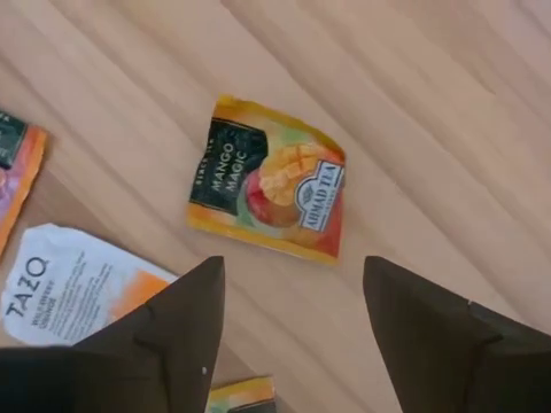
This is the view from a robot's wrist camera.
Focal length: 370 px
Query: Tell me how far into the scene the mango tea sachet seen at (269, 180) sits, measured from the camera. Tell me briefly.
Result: I'd estimate 16.5 cm.
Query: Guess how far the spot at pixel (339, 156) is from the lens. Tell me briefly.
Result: Around 16.1 cm.
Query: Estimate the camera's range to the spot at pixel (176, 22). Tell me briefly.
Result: It's 17.5 cm away.
